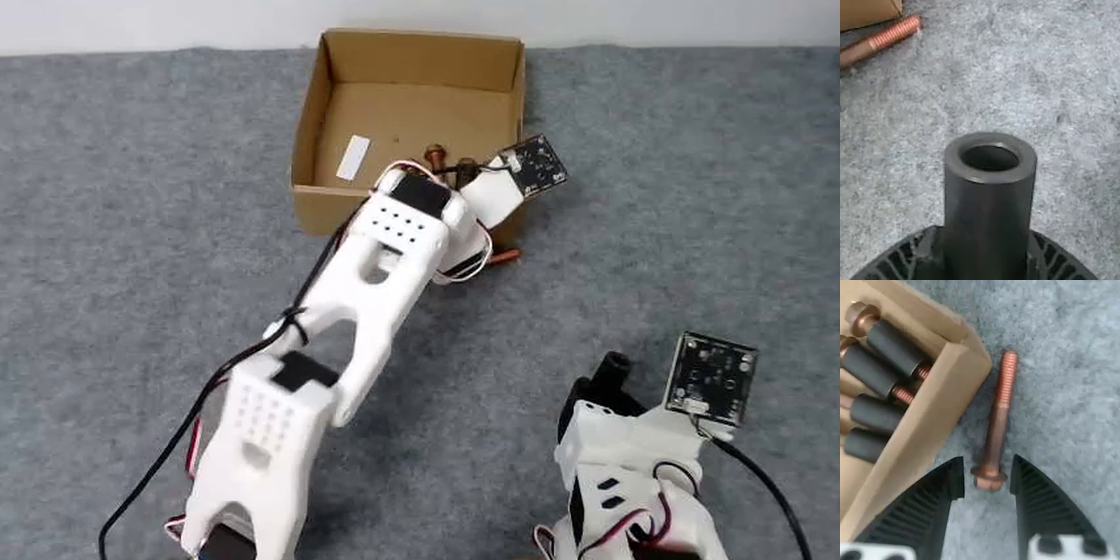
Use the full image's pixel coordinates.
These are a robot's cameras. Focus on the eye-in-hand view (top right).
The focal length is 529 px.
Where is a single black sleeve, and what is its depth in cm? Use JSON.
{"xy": [988, 210], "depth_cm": 10.9}
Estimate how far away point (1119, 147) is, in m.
0.241
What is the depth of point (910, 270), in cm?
11.2
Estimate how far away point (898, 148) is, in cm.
26.0
